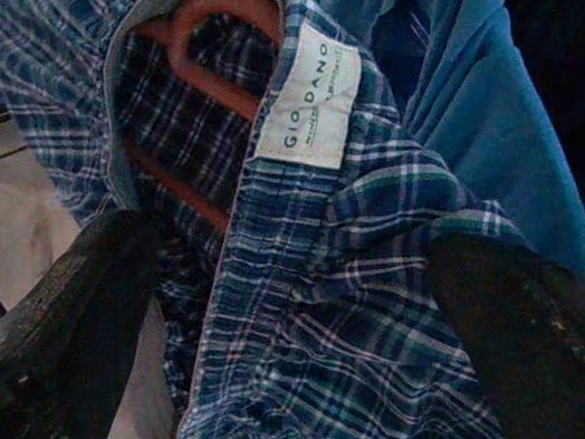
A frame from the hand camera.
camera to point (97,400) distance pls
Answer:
Point (97,400) sits about 6.9 cm away.
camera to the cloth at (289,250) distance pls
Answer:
The cloth at (289,250) sits about 12.2 cm away.
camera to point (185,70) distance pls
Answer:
Point (185,70) sits about 13.9 cm away.
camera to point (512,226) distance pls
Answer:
Point (512,226) sits about 10.3 cm away.
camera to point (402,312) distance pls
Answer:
Point (402,312) sits about 12.0 cm away.
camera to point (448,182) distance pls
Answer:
Point (448,182) sits about 11.0 cm away.
